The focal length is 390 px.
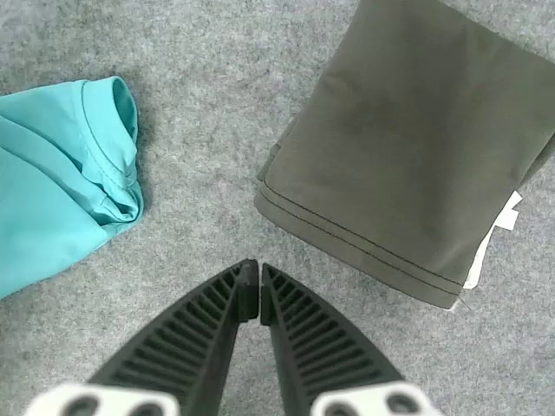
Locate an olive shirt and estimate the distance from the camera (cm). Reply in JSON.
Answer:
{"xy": [416, 147], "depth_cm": 24.0}

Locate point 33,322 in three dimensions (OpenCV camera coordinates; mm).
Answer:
(-178, 81, 276)

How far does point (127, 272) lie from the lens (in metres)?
0.28

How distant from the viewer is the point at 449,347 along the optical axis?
0.29 metres

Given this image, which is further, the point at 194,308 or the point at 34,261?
the point at 34,261

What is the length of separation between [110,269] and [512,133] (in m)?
0.28

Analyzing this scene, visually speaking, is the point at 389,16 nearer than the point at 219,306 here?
No

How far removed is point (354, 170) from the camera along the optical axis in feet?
0.79

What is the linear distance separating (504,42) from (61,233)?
0.30 metres

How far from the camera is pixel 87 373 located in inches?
11.05

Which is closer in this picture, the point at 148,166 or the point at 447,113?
the point at 447,113

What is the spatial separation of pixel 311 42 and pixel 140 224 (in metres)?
0.17

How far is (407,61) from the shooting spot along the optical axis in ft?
0.77

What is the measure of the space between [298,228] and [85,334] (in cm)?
17.3

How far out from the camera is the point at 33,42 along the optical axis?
10.42 inches

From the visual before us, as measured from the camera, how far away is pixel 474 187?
24.0 centimetres

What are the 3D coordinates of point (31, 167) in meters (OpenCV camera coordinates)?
(-0.161, -0.026, 0.248)

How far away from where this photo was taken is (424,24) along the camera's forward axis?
23.3cm
